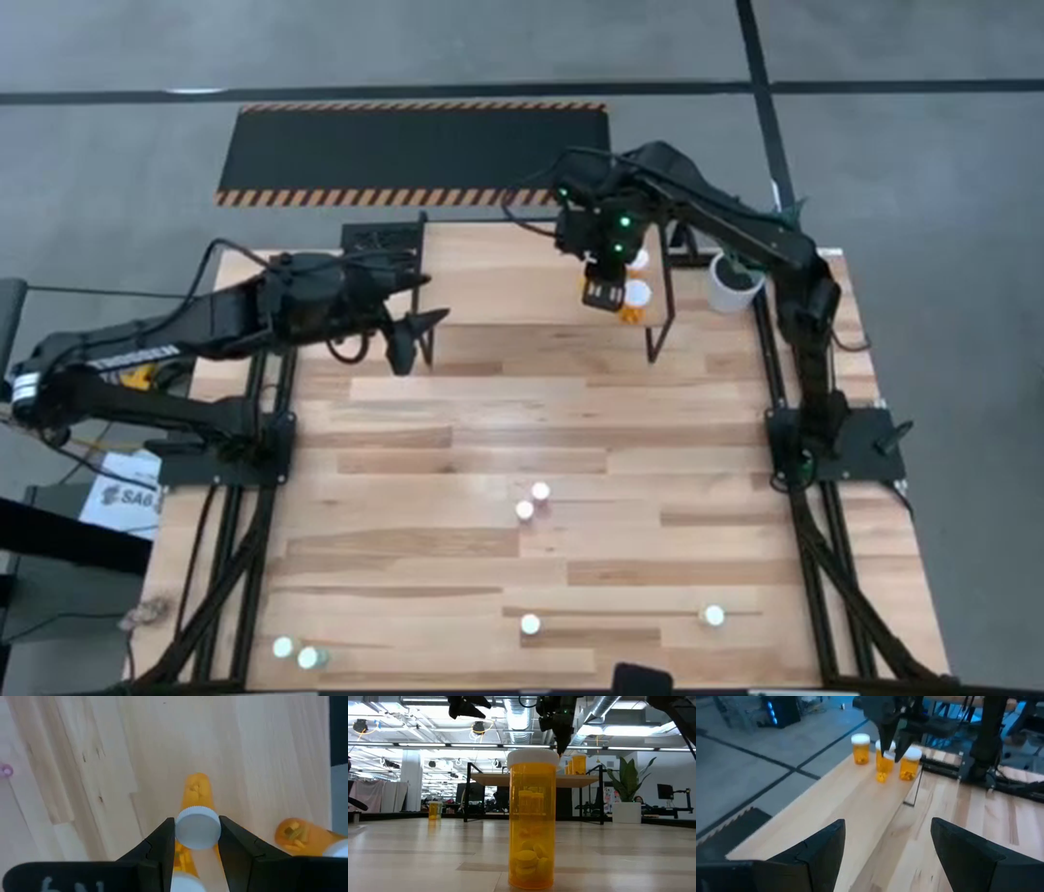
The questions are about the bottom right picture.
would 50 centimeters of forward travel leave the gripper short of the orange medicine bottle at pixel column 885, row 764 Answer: nope
